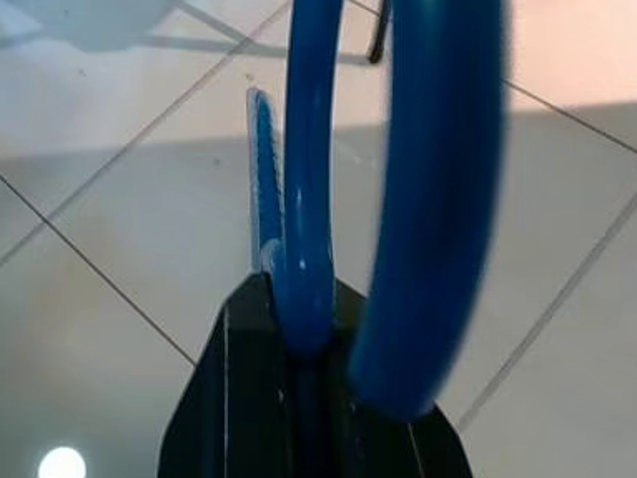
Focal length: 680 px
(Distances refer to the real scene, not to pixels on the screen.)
The distance from the spot at pixel (202,107) to the spot at pixel (72,280) is 32.1 cm.
Judging by eye, the spot at pixel (227,322) is 8.1 cm from the camera.
The depth of the spot at pixel (102,179) is 96.2 cm.
The camera sees the spot at pixel (548,357) at a depth of 83.4 cm.
Between the spot at pixel (288,337) and the spot at pixel (72,280), the more distant from the lens is the spot at pixel (72,280).
The estimated depth of the spot at pixel (202,107) from the camera is 100.6 cm.
